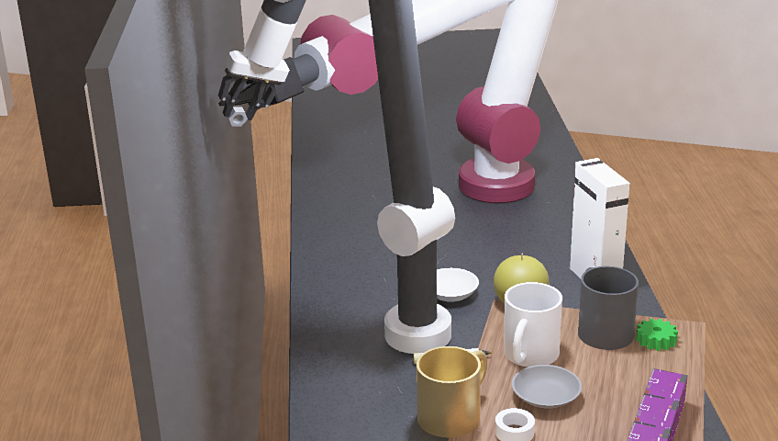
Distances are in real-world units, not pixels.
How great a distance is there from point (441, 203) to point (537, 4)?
0.516 meters

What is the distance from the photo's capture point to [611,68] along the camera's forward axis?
391.4cm

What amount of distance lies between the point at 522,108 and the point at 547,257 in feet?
0.892

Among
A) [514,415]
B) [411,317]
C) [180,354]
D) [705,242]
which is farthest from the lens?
[705,242]

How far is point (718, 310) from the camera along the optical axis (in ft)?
9.883

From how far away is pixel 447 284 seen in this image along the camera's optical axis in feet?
5.813

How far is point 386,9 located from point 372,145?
32.65 inches

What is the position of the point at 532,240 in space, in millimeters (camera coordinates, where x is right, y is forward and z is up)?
(233, 1899, -32)

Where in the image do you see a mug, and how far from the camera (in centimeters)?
[532, 328], 155.3 centimeters

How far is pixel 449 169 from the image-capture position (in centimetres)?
214.6

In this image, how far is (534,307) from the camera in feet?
5.324

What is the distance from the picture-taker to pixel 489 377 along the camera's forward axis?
1.563 metres

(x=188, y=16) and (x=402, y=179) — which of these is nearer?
(x=402, y=179)

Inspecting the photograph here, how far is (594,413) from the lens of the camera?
1.487 metres

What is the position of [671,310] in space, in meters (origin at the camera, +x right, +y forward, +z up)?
(0.728, 3.014, -0.233)

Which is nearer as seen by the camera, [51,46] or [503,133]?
[503,133]

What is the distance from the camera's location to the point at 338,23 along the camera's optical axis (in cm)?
189.8

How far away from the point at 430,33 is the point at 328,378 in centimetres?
63.1
